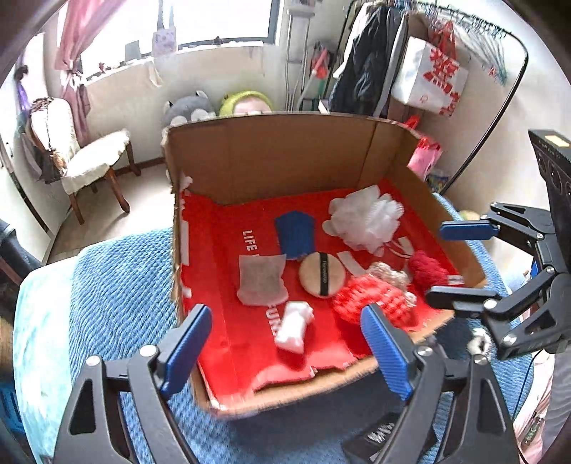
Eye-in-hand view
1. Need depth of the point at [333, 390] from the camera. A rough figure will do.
The depth is 19 cm.
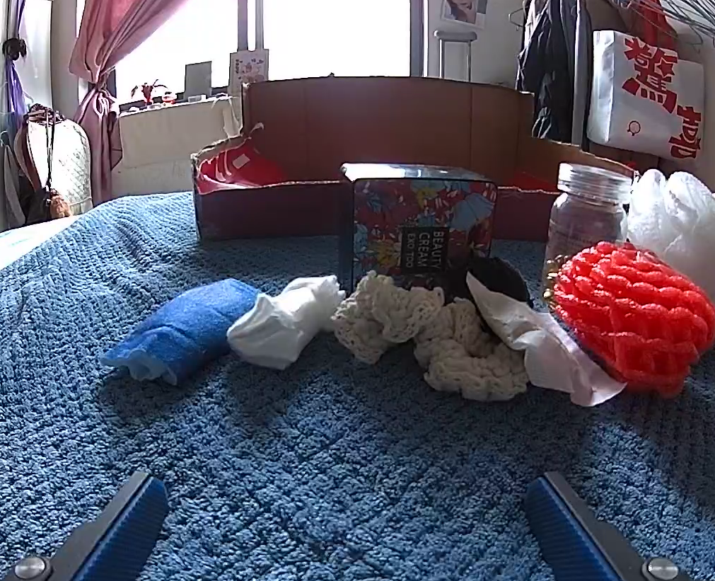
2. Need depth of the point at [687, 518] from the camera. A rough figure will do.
The depth is 9 cm.
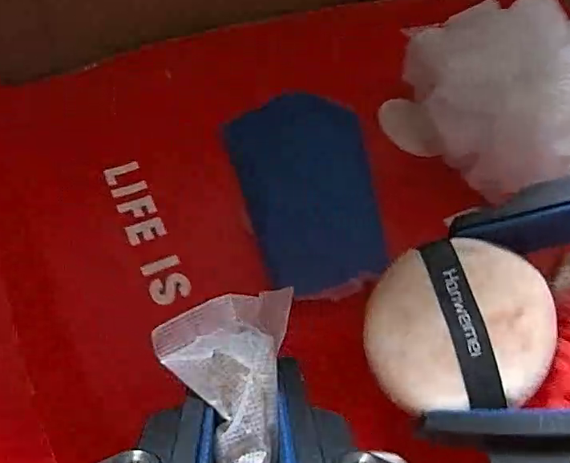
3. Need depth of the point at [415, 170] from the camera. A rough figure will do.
The depth is 19 cm.
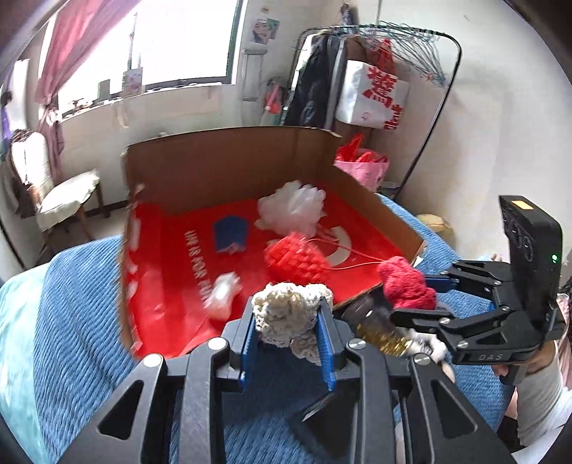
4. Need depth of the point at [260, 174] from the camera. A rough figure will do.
The depth is 37 cm.
